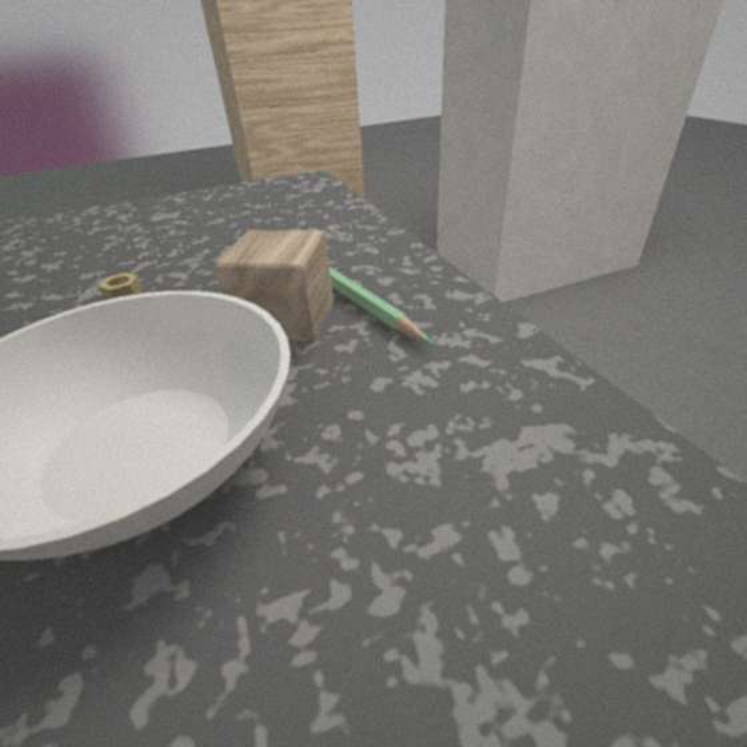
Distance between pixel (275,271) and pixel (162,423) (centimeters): 8.1 centimeters
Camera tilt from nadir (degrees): 52°
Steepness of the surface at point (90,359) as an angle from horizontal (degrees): 51°
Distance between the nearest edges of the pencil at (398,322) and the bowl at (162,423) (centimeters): 6.8 centimeters
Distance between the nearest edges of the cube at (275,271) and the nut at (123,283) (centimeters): 8.0 centimeters
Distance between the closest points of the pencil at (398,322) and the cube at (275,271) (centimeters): 0.5 centimeters
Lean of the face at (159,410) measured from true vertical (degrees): 90°
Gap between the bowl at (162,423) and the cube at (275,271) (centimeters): 1.6 centimeters
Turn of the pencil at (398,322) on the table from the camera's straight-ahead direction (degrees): 33°
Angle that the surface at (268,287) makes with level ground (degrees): 90°
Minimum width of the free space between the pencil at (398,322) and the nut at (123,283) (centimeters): 9.5 centimeters
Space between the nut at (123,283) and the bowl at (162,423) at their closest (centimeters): 8.0 centimeters
